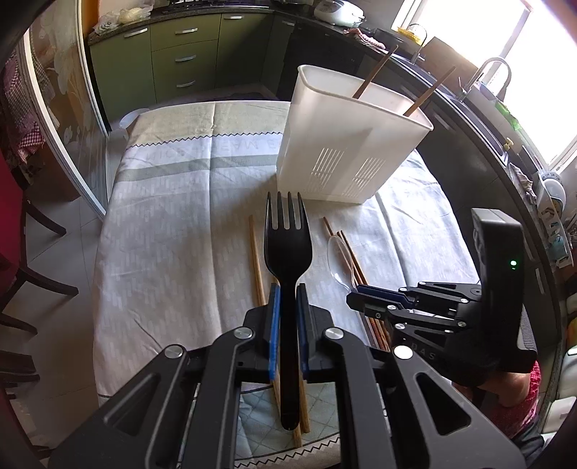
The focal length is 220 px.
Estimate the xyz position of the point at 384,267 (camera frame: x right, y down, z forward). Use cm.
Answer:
(12.8, 4.0, 26.9)

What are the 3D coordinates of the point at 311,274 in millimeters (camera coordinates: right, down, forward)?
(27, 41, 243)

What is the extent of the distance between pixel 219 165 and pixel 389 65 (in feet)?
3.045

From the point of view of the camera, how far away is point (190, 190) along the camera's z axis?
0.842 ft

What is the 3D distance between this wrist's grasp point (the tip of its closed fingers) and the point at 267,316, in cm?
3.8

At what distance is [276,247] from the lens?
0.403 ft

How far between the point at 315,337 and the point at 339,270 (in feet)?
0.594

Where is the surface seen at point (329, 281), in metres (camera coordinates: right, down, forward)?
(0.048, 0.051, 0.244)

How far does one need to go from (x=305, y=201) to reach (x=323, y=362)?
0.235 meters

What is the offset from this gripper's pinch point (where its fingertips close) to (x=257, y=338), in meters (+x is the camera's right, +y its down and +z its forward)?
(-0.011, 0.005, -0.050)

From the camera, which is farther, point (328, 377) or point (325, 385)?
point (325, 385)

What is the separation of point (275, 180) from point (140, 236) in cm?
18.7

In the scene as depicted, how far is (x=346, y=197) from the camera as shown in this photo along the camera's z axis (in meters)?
0.283

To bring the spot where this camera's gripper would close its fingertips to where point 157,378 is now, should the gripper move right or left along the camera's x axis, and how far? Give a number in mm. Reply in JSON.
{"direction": "left", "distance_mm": 43}

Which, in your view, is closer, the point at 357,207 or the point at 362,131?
the point at 362,131

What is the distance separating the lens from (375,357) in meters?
0.071

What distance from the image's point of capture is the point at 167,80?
108.1 centimetres

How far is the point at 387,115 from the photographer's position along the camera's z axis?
15.9cm

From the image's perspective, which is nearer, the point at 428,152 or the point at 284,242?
the point at 284,242

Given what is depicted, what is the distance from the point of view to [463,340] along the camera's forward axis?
0.325 ft

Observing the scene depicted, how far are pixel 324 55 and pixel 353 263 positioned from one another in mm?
1233

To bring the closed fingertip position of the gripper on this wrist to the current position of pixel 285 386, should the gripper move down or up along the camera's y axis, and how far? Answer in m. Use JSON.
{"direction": "down", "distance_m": 0.034}

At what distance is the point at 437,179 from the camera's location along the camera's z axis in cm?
76.3

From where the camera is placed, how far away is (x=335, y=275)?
9.81 inches

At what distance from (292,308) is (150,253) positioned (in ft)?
0.599

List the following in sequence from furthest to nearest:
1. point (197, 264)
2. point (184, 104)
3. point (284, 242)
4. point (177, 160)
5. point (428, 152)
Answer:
point (428, 152) → point (184, 104) → point (177, 160) → point (197, 264) → point (284, 242)

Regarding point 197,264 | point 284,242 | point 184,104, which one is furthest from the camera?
point 184,104
